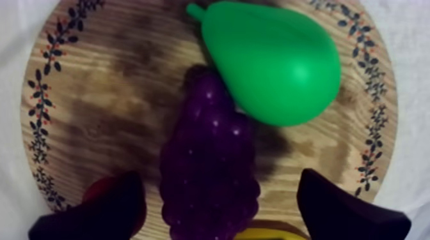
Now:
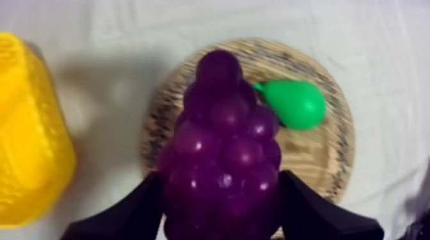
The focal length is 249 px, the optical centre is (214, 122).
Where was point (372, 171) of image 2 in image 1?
[408, 184]
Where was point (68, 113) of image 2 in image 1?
out of view
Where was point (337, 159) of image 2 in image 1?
[360, 169]
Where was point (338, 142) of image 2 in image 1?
[365, 138]
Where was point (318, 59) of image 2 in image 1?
out of view
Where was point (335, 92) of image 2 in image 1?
[372, 46]
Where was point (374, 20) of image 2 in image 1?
out of view
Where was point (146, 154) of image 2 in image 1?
[31, 142]
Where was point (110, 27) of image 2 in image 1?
out of view
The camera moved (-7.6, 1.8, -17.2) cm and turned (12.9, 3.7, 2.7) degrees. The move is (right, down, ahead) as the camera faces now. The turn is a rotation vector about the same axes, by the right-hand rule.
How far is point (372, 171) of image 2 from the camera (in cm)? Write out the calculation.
In image 1: (408, 184)
Lens distortion: too large to triangulate
Estimated depth ~ 37.6 cm
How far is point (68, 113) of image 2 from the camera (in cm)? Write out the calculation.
In image 1: out of view, so can't triangulate
Estimated depth ~ 31.3 cm
